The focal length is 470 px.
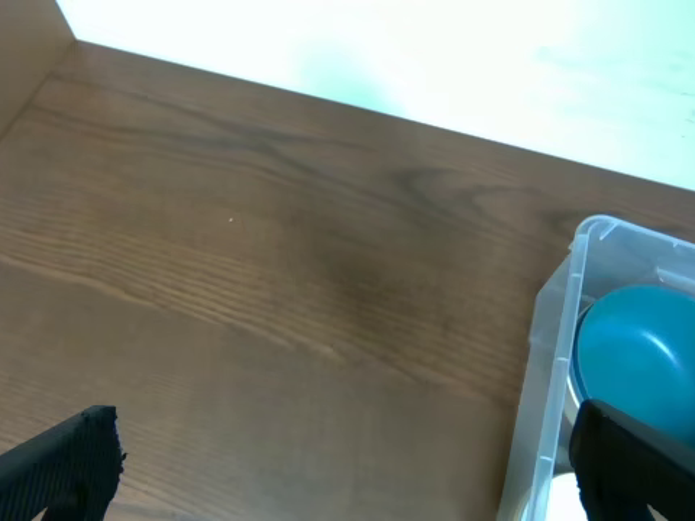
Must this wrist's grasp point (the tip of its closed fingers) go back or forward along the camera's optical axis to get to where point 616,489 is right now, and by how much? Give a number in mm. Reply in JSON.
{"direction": "back", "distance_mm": 19}

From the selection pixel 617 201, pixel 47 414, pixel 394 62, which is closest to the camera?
pixel 47 414

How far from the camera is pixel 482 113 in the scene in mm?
622

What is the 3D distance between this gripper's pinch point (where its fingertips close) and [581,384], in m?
0.41

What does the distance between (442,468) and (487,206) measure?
32.3 cm

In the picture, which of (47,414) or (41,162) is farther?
(41,162)

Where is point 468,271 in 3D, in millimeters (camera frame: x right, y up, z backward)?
(145, -13, -568)

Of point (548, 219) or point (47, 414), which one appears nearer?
point (47, 414)

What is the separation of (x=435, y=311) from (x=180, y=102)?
1.467 feet

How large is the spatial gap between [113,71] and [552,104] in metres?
0.60

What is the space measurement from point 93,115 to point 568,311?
62.7 centimetres

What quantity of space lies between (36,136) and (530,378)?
2.220 ft

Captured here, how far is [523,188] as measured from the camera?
628 mm

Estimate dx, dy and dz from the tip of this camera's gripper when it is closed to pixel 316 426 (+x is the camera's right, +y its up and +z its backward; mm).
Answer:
(-29, -135, -384)

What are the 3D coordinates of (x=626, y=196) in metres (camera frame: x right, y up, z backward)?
(0.374, 0.087, -0.636)

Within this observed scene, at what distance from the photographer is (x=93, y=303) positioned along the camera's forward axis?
0.52 meters

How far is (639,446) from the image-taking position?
73 millimetres

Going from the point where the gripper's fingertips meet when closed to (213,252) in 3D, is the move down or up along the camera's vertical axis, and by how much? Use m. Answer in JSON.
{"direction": "up", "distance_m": 0.043}

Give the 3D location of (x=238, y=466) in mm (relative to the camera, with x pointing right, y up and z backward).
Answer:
(-107, -202, -457)

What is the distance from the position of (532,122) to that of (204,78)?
455 millimetres

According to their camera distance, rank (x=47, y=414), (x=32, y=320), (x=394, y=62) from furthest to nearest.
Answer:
(x=394, y=62) > (x=32, y=320) > (x=47, y=414)

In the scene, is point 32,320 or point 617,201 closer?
point 32,320

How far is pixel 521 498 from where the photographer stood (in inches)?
16.33

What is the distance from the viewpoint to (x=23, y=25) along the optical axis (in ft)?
1.94

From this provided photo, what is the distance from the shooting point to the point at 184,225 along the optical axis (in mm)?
566

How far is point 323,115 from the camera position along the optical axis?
655 millimetres

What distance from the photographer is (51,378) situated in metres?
0.48
